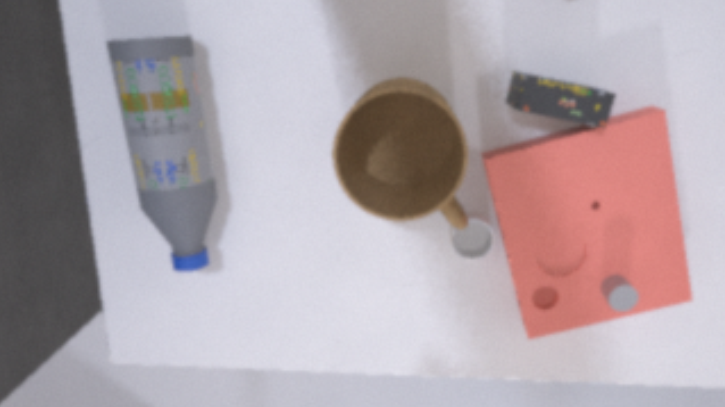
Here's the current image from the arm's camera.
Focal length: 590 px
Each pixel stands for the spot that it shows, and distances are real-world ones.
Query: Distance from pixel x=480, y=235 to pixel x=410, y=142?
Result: 4.0 in
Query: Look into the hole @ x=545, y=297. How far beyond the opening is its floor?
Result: 0.3 in
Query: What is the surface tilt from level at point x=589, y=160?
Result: 0°
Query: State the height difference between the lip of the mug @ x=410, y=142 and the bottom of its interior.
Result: 3.5 in
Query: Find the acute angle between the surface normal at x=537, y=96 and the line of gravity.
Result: 0°
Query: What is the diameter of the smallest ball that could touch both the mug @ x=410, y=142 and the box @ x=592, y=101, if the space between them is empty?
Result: 1.7 in
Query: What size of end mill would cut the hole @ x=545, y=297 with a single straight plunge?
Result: 0.9 in
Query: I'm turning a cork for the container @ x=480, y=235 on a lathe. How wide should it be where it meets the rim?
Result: 1.3 in
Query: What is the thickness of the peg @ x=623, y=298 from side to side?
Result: 0.9 in
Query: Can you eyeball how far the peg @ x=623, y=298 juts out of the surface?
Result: 0.9 in
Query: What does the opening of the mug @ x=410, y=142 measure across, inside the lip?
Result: 3.5 in
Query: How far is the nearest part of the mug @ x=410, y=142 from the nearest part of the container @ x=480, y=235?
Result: 0.5 in
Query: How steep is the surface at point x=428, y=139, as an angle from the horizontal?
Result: 0°
